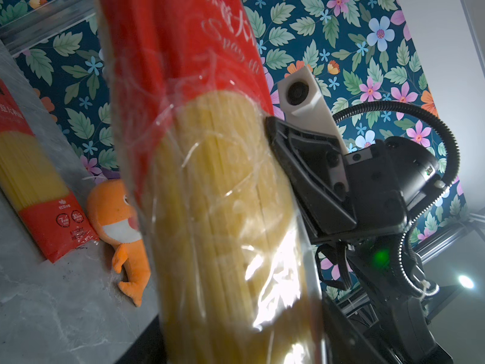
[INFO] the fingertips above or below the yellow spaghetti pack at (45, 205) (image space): below
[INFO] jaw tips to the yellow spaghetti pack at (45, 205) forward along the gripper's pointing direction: 190 millimetres
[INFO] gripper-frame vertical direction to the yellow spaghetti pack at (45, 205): down
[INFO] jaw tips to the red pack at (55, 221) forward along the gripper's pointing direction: 180 millimetres
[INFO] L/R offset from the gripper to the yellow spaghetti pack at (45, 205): 291 millimetres to the left
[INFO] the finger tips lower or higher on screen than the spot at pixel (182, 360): higher
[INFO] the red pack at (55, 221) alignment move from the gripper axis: 277 millimetres to the left; 87 millimetres down
